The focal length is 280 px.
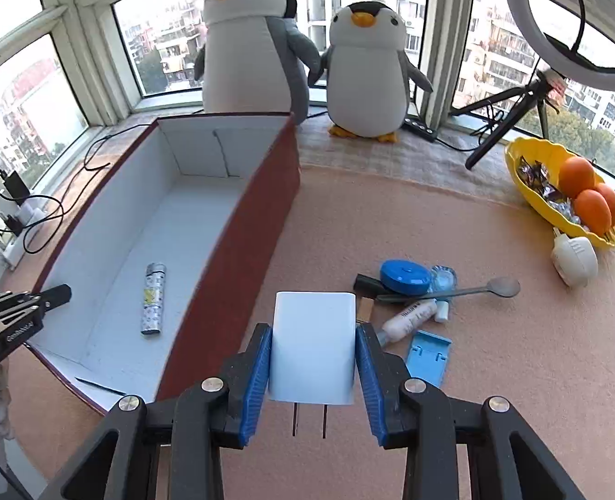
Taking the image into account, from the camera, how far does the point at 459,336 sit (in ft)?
0.77

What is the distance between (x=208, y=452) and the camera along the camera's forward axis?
0.159 ft

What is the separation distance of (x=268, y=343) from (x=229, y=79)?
39.6 centimetres

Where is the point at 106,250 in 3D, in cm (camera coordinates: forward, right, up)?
(27.0, -23.2, 0.1)

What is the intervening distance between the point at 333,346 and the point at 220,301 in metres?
0.11

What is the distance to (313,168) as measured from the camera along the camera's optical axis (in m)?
0.37

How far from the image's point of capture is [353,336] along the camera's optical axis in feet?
0.34

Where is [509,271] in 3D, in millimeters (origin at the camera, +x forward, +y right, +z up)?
(268, 233, -23)

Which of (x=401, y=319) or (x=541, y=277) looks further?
(x=541, y=277)

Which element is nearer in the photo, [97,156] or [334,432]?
[334,432]

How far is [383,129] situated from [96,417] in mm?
523

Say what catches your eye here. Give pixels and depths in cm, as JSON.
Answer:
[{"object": "worktop", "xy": [519, 376], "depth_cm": 20.2}, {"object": "white charger", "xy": [313, 346], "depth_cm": 10.3}, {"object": "box", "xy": [238, 233], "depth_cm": 20.7}]

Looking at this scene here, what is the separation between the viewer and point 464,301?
0.833ft

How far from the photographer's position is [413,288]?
237 mm

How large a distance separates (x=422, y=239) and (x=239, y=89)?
1.074ft

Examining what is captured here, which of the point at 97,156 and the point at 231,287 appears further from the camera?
the point at 97,156

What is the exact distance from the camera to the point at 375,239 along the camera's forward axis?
0.30m

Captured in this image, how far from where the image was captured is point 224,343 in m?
0.21
